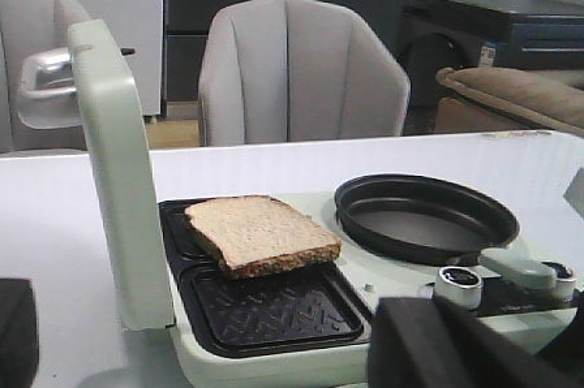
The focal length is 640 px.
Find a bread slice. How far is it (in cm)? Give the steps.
Location: (256, 236)
Edge pixels: (199, 243), (316, 224)
Apparent span = sqrt((316 - 199)**2 + (243 - 224)**2) = 119 px
Actual span ~ 10.7 cm
Depth = focal length * actual span / apparent span = 640 * 10.7 / 119 = 57.5 cm
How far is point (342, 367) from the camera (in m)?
0.44
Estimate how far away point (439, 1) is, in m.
2.30
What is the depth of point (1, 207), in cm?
74.4
